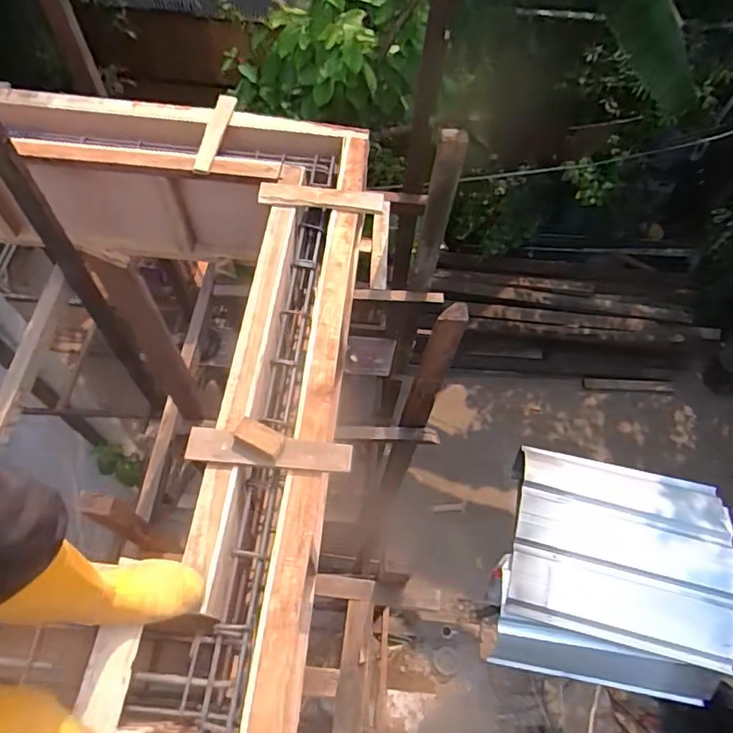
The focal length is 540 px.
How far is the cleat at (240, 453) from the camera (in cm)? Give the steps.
Endpoints: (187, 443), (351, 461)
Actual span ≈ 35.5 cm
Span in the image = √((351 − 187)² + (461 − 443)²) = 165 px
Depth = focal length × actual span ÷ span in the image = 540 × 35.5 ÷ 165 = 116.2 cm
